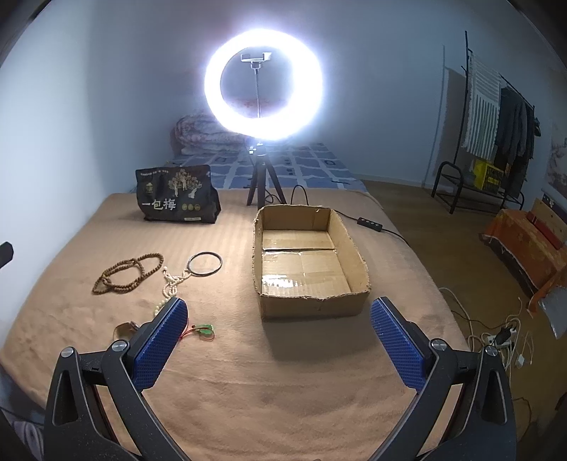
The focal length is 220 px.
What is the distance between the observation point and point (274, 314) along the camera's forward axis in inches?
11.67

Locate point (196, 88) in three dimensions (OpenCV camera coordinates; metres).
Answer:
(-0.592, -1.058, 1.227)

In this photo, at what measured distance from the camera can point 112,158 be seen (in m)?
0.631

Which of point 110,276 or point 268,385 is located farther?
point 110,276

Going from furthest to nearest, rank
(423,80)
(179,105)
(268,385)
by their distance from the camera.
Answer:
(423,80) > (179,105) > (268,385)

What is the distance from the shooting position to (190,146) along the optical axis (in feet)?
3.772

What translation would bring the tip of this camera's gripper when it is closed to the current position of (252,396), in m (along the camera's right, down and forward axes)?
(-0.033, 0.162, 0.086)

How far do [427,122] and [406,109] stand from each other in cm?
26.8

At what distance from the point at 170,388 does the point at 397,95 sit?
2.132m

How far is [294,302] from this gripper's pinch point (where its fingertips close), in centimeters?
15.7

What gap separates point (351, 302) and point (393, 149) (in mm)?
1869

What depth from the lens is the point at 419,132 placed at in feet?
5.006

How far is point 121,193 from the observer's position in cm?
72.8

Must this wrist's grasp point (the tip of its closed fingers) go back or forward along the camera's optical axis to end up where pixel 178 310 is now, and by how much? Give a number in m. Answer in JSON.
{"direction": "back", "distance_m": 0.035}

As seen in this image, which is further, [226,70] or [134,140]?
[134,140]

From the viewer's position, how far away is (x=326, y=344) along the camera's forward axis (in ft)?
0.918

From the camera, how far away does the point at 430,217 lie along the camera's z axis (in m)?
1.319

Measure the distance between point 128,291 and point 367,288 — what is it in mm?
417

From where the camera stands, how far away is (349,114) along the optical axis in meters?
1.503

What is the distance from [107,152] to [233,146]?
28.86 inches

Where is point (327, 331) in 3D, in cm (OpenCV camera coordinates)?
(7.3, 14.2, 29.9)

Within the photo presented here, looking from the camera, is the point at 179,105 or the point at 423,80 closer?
the point at 179,105

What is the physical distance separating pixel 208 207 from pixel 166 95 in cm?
97.1

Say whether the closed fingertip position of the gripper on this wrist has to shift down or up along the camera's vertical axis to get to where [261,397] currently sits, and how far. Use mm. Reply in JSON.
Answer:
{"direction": "down", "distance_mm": 163}

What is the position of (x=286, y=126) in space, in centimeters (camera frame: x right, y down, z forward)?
(1.8, -24.1, 43.5)

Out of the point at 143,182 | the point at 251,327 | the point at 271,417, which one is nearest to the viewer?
the point at 271,417

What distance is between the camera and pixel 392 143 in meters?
1.623
